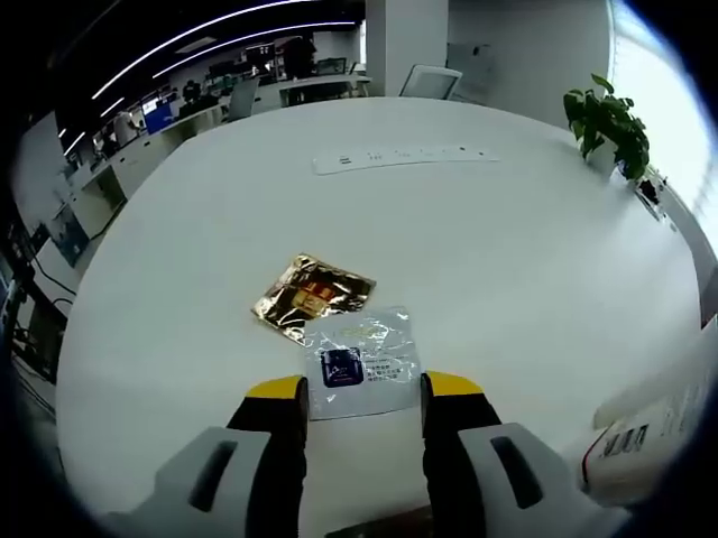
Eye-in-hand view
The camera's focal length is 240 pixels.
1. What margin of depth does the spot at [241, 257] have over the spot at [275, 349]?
The spot at [241, 257] sits deeper in the scene than the spot at [275, 349], by 2.0 inches.
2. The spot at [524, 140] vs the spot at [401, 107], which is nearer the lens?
Weighing the spot at [524, 140] against the spot at [401, 107] for camera distance, the nearer is the spot at [524, 140].
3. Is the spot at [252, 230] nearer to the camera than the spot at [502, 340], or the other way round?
In this photo, of the spot at [502, 340] and the spot at [252, 230], the one closer to the camera is the spot at [502, 340].
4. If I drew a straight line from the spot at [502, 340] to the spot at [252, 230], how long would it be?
Taking depth into account, the spot at [502, 340] and the spot at [252, 230] are 9.0 inches apart.
